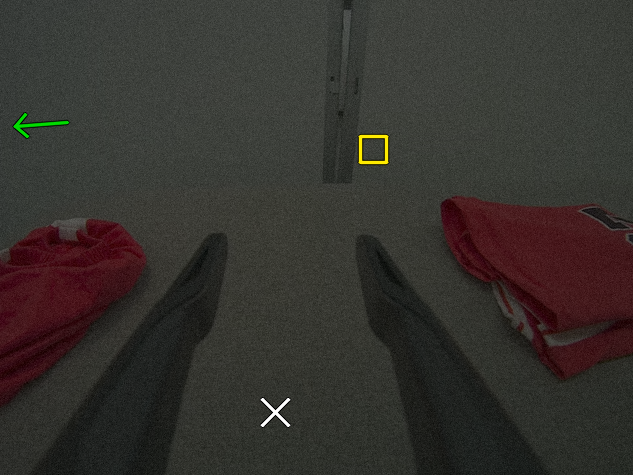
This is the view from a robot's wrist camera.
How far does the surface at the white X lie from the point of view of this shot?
207 mm
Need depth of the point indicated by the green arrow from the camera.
675 mm
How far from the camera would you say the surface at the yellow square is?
828 mm
